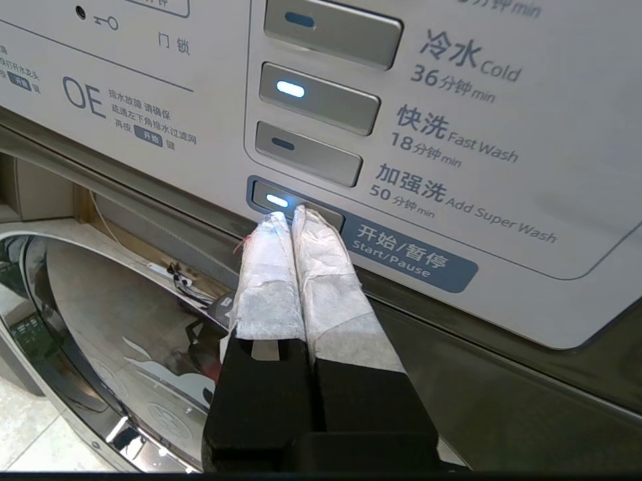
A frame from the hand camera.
<question>From the image, estimate how long the panel button at column 345, row 107 really is. Give it in cm.</question>
<answer>2.8 centimeters.</answer>
<question>Estimate the camera's range to the panel button at column 345, row 107. Give it in cm.</question>
<answer>9.7 centimeters.</answer>
